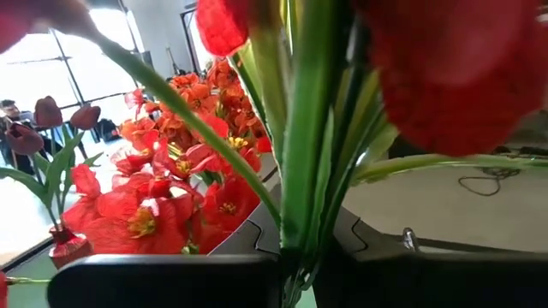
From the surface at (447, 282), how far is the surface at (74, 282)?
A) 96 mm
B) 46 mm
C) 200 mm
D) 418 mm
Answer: B
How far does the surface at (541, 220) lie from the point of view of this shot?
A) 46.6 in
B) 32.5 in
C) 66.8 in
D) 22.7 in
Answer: C
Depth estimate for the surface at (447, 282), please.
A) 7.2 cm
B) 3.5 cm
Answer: B
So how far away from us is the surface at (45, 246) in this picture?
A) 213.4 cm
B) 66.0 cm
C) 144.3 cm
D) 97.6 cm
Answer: B
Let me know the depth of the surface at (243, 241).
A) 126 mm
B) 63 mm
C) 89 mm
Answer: B
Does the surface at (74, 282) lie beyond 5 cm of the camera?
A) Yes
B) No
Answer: B
